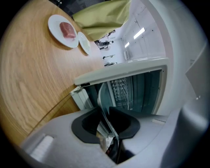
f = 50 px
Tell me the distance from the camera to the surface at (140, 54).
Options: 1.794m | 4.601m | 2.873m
2.873m
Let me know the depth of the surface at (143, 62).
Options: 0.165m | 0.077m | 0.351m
0.077m
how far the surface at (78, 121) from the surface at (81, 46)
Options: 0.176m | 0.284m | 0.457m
0.284m
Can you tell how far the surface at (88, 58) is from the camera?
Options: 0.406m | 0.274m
0.274m
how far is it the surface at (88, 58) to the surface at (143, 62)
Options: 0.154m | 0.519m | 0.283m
0.283m
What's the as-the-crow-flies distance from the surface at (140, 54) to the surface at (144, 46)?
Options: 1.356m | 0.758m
0.758m
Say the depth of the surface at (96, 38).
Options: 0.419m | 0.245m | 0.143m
0.419m
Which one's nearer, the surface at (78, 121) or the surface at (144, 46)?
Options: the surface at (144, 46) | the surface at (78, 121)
the surface at (78, 121)
